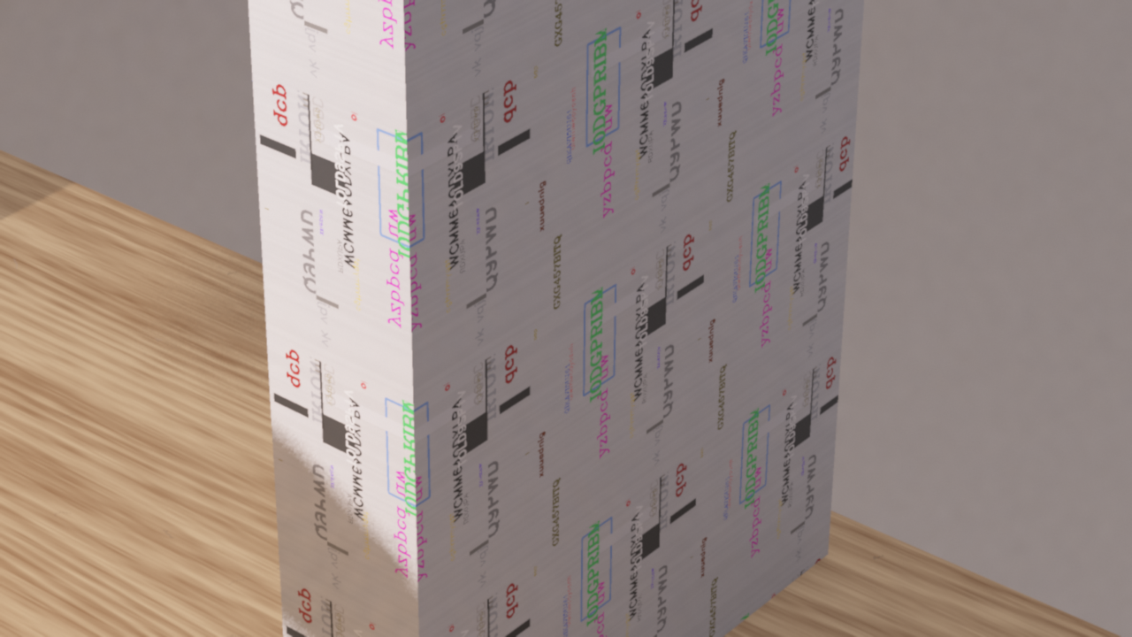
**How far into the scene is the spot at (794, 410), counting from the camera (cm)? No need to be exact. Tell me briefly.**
Approximately 93 cm.

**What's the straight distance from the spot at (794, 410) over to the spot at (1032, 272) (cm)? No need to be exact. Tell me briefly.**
Somewhere around 157 cm.

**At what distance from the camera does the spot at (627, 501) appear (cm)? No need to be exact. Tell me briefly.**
Roughly 87 cm from the viewpoint.

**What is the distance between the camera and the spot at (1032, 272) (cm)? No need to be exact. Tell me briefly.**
Around 247 cm.

